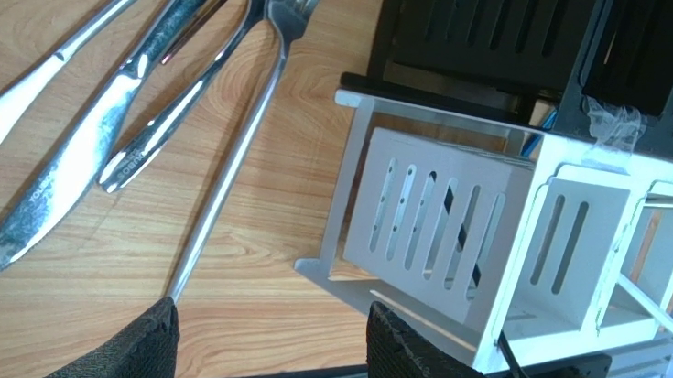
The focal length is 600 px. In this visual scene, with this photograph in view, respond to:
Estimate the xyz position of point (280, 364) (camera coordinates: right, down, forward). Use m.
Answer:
(-0.036, 0.112, 0.370)

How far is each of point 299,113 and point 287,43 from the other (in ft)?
0.130

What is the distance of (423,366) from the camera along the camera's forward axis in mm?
99

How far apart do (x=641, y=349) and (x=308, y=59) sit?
0.639 meters

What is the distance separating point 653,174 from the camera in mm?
308

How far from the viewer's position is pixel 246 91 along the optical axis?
0.300 metres

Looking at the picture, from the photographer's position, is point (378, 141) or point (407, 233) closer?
point (407, 233)

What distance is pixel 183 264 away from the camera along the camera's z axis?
30.0cm

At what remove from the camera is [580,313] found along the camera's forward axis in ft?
1.015

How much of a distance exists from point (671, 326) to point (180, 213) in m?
0.292

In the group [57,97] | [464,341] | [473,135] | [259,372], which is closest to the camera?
[57,97]

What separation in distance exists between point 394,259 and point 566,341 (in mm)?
95

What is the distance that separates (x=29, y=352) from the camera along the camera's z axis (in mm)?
261

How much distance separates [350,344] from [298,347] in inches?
1.82

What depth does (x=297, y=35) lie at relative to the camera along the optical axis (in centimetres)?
30.4

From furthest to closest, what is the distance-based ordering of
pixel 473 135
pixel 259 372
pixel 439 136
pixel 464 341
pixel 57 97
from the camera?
pixel 259 372
pixel 439 136
pixel 473 135
pixel 464 341
pixel 57 97

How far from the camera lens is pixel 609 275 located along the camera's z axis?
0.306 meters

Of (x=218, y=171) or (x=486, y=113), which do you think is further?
(x=218, y=171)

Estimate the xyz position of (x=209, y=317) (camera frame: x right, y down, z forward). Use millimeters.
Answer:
(-71, 72, 322)

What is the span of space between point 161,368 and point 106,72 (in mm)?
172

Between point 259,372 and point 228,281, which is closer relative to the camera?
point 228,281

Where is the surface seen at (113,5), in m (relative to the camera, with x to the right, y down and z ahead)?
(-0.093, -0.076, 0.244)

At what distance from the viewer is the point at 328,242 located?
13.85 inches
